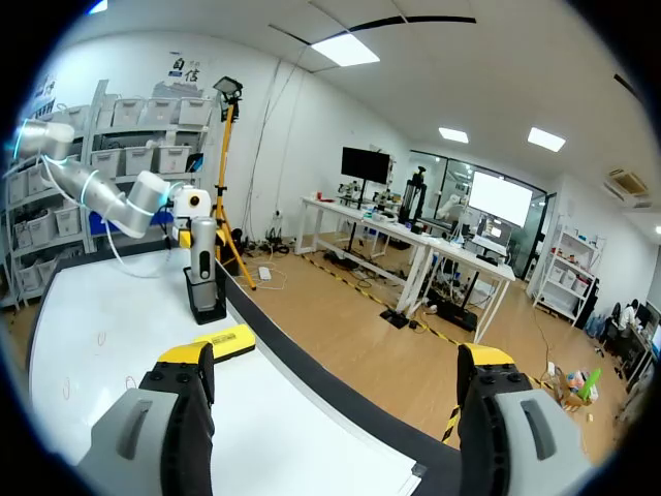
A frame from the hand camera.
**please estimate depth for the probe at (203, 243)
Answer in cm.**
Depth: 33 centimeters.

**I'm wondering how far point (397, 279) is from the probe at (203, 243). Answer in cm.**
Straight line: 209 centimeters.

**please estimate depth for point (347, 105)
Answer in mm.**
3201 millimeters or so.

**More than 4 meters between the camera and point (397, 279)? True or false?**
False

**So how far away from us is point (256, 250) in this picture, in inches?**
Looks like 104 inches.

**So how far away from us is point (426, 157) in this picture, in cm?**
Maybe 515 centimeters.

